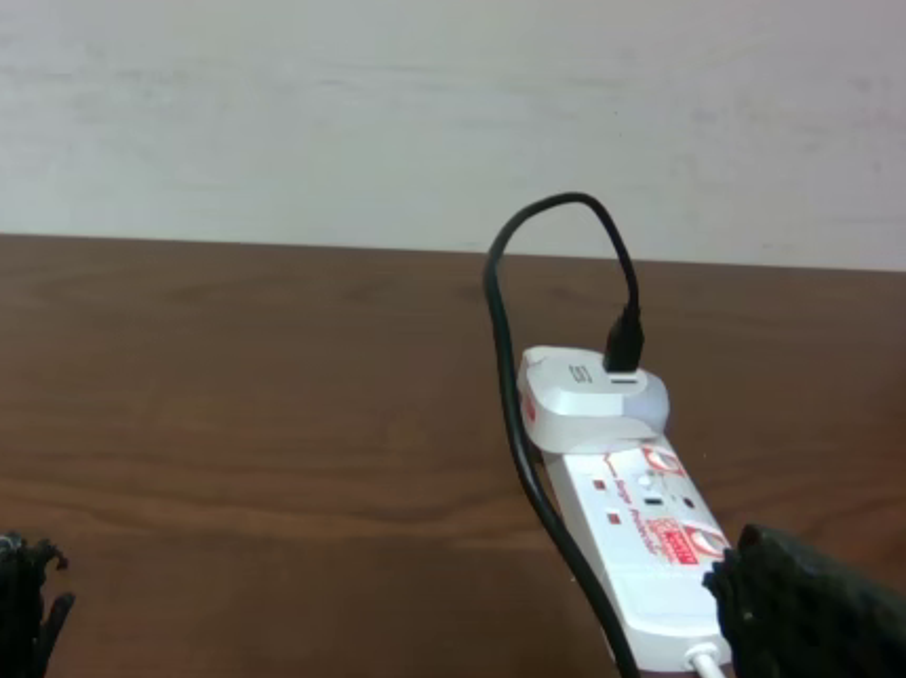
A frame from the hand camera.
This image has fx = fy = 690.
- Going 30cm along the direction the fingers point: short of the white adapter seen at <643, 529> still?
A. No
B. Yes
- A
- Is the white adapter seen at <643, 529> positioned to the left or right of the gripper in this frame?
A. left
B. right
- B
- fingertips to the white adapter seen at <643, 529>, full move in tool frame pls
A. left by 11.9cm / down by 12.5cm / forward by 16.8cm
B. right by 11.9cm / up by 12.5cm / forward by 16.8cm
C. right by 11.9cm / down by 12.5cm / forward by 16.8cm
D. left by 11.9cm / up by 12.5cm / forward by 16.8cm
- C
